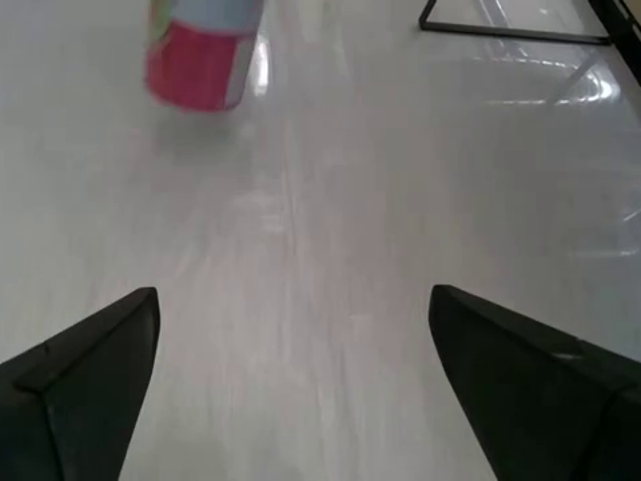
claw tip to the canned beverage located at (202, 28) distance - 7.5 inches
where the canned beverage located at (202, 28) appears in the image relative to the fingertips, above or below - above
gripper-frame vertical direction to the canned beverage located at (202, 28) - up
